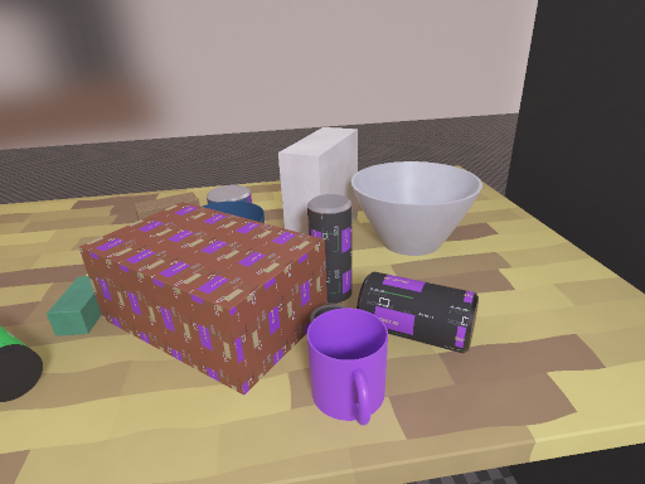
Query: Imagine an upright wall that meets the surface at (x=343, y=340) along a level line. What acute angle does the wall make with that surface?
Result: About 0°
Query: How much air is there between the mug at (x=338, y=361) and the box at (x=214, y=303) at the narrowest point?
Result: About 5 cm
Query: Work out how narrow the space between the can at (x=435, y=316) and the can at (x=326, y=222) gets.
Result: About 3 cm
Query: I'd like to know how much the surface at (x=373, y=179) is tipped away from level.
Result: About 68°
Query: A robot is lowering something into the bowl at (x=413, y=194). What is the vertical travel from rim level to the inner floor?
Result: About 10 cm
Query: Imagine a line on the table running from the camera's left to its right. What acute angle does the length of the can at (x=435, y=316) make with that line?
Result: About 25°
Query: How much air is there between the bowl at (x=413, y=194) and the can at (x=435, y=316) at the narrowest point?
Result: About 11 cm
